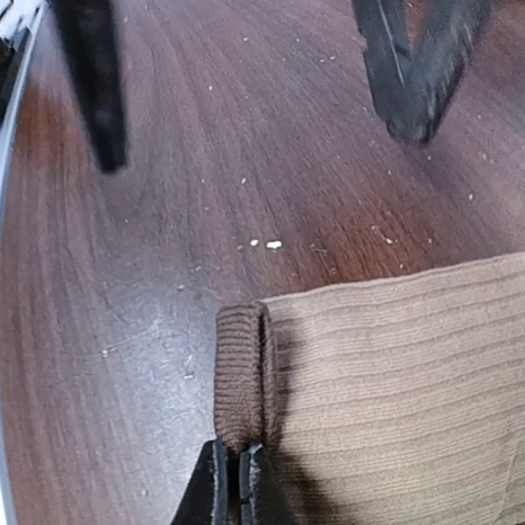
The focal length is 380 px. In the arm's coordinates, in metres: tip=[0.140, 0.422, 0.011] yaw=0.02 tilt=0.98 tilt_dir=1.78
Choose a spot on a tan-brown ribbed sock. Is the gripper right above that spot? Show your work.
Tan-brown ribbed sock: pixel (429, 403)
Spot straight below the gripper: (241, 456)
Error right in the image ~ 0.054 m
Error up in the image ~ 0.009 m
Image right, in the arm's axes = (cos(yaw), sin(yaw)) = (cos(0.02), sin(0.02)) = (1.000, 0.020)
Image up, in the arm's axes = (-sin(yaw), cos(yaw)) = (-0.020, 1.000)
Move = error right * image right + error up * image up = 0.054 * (1.000, 0.020) + 0.009 * (-0.020, 1.000) = (0.054, 0.010) m
Goal = tip + move = (0.140, 0.422) + (0.054, 0.010) = (0.194, 0.432) m
Length of the move = sqrt(0.054**2 + 0.010**2) = 0.055 m
Lined up (within 0.02 m)? 0.055 >= 0.02, so no
